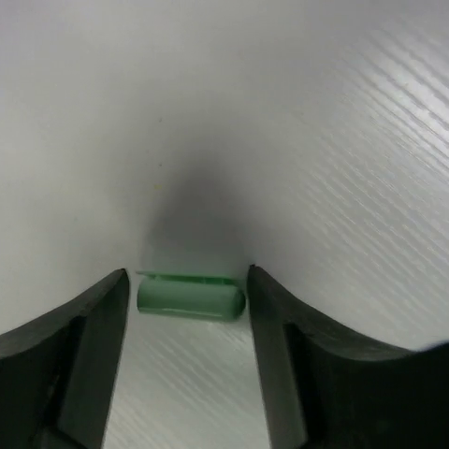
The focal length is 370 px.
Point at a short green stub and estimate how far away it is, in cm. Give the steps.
Position in the image: (190, 296)
Endpoints: (137, 294), (244, 300)
Apparent span = sqrt((244 - 137)**2 + (300 - 294)**2) = 107 px
True span ~ 4.2 cm
Distance = focal length * true span / apparent span = 370 * 4.2 / 107 = 14.5 cm
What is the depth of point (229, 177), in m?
0.146
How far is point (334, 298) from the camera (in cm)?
14.5
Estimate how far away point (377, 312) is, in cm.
14.2
